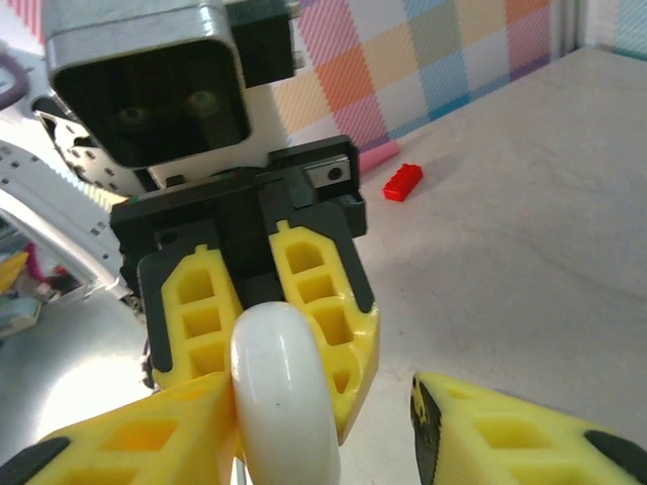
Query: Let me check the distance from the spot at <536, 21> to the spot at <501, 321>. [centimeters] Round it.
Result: Approximately 62 centimeters.
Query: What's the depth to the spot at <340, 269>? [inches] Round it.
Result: Approximately 5 inches.
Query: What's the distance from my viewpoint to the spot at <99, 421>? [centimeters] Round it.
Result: Approximately 7 centimeters.
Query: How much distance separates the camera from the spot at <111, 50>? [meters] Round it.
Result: Approximately 0.08 meters.
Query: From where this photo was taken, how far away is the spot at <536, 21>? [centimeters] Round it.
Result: Approximately 72 centimeters.
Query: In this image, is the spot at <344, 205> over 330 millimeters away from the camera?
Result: No.
